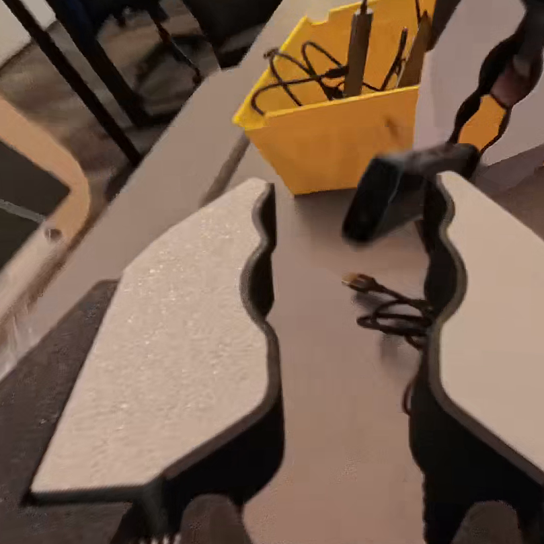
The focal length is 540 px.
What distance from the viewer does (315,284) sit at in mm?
453

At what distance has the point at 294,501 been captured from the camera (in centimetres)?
33.9

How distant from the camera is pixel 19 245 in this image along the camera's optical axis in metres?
0.393

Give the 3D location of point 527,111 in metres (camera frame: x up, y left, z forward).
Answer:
(0.061, -0.097, 0.184)

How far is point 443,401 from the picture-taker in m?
0.071

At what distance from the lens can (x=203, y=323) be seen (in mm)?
88

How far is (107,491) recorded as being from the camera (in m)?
0.068

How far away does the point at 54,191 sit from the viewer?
0.423 meters

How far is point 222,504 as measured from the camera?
6.4 cm

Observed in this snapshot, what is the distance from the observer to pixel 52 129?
3.433 metres
